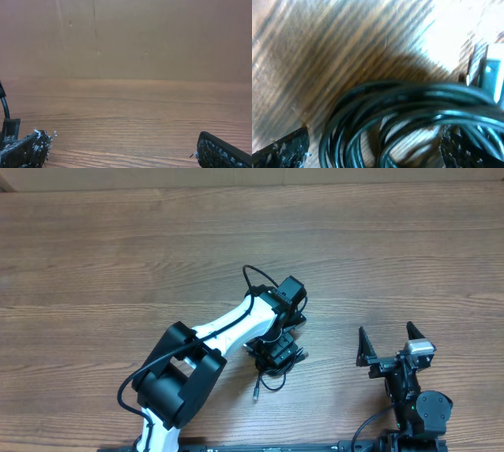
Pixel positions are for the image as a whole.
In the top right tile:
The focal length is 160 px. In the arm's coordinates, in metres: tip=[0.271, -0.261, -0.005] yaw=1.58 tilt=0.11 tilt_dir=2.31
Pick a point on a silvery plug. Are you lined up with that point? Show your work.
Silvery plug: at (495, 67)
Going straight down, the gripper lands at: (375, 137)
Gap right in the image ≈ 0.066 m
Gap up in the image ≈ 0.042 m
Image right, in the arm's axes = (cos(yaw), sin(yaw)) = (cos(1.58), sin(1.58)) = (-0.009, 1.000)
Image up, in the arm's axes = (-sin(yaw), cos(yaw)) = (-1.000, -0.009)
Move = gap right · image right + gap up · image up = 0.066 · (-0.009, 1.000) + 0.042 · (-1.000, -0.009) = (-0.043, 0.066) m
Target = tip + move = (0.271, -0.261) + (-0.043, 0.066) = (0.228, -0.195) m
Length of the move = √((-0.043)² + 0.066²) = 0.079 m
Lined up (within 0.02 m)? 0.079 ≥ 0.02, so no
